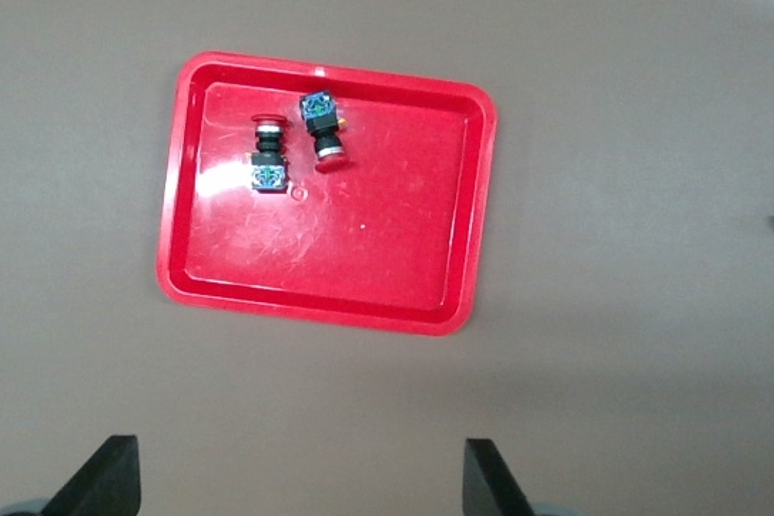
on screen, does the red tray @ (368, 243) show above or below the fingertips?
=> Above.
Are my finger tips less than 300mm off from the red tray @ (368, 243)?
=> No.
